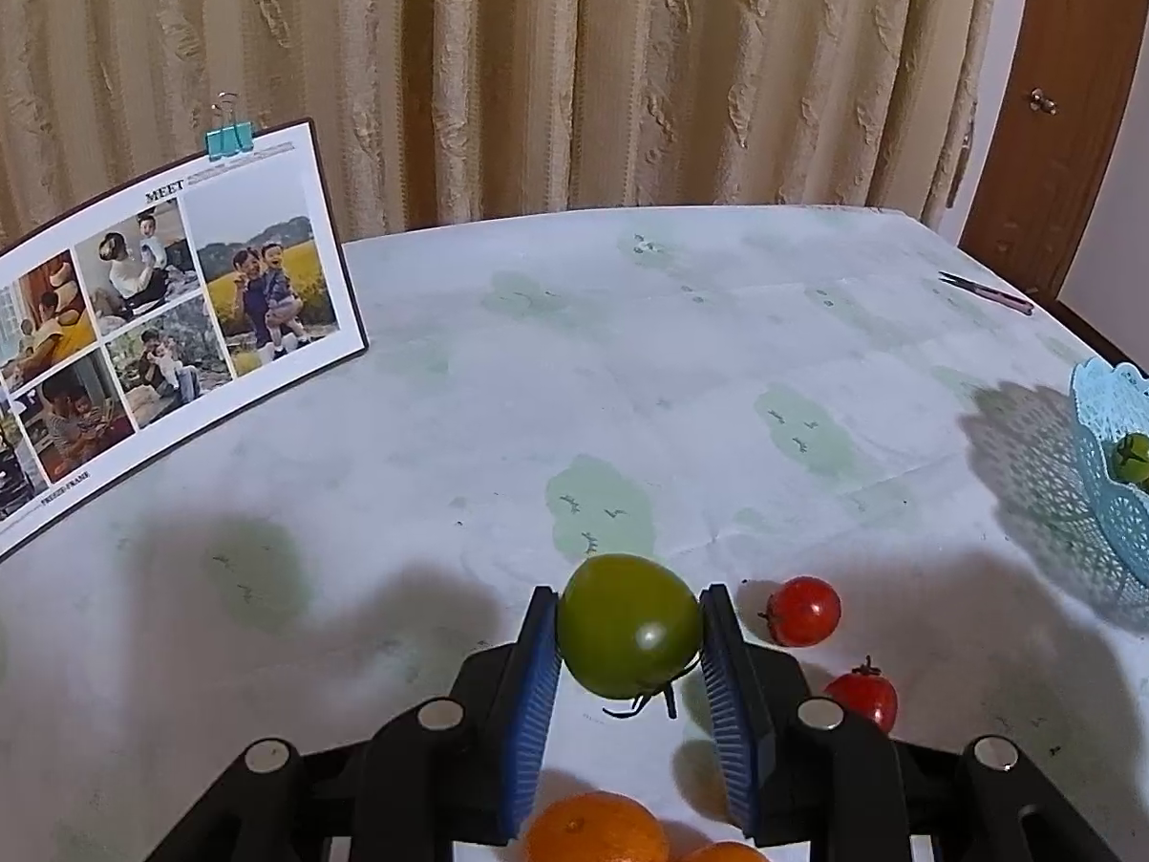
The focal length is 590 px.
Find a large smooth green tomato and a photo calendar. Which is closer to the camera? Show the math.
Large smooth green tomato: at (629, 626), depth ≈ 10.9 cm
Photo calendar: at (131, 339), depth ≈ 21.7 cm
Depths: 10.9 < 21.7
Closer to the camera: large smooth green tomato
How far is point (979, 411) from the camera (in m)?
0.333
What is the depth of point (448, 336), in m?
0.335
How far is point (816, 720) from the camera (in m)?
0.073
